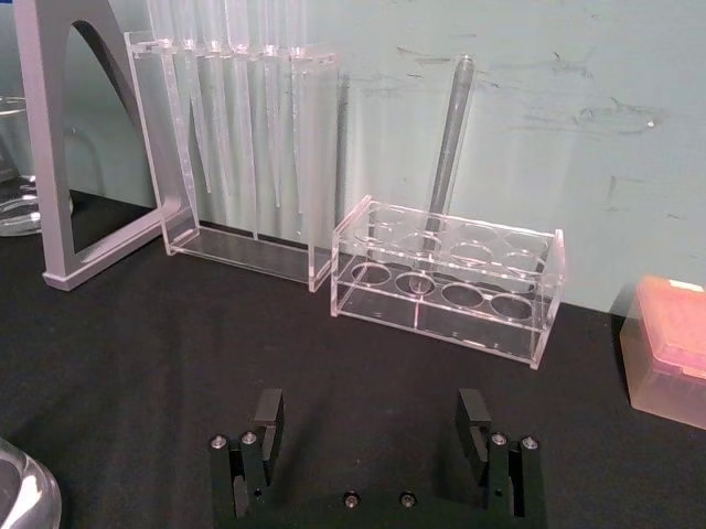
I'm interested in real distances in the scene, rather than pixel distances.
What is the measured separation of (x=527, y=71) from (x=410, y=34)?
86 mm

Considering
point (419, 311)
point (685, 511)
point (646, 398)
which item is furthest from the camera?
point (419, 311)

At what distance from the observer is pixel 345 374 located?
0.288 meters

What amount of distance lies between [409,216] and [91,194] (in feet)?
1.309

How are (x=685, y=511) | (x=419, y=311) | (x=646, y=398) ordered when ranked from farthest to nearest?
1. (x=419, y=311)
2. (x=646, y=398)
3. (x=685, y=511)

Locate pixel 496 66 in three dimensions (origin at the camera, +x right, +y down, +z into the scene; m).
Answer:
(0.102, -0.138, 0.301)

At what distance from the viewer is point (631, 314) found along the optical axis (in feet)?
1.026

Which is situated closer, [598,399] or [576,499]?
[576,499]

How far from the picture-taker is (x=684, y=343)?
0.824 ft

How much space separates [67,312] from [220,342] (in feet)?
0.421

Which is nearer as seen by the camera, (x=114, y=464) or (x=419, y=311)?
(x=114, y=464)

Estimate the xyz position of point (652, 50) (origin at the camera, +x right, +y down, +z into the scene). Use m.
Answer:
(0.186, -0.132, 0.265)

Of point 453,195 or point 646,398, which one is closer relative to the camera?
point 646,398

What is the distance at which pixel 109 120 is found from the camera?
1.505ft

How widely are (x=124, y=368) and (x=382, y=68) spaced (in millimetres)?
283

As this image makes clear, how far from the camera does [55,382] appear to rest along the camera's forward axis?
0.272 metres

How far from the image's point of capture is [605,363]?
0.306 m

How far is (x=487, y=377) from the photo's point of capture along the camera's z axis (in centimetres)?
29.0

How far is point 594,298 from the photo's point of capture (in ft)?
1.167

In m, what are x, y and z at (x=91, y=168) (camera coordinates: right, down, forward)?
(-0.304, -0.114, 0.506)

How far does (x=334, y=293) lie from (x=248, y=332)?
0.230 feet

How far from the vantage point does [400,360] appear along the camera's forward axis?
300 mm

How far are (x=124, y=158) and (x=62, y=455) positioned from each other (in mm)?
347
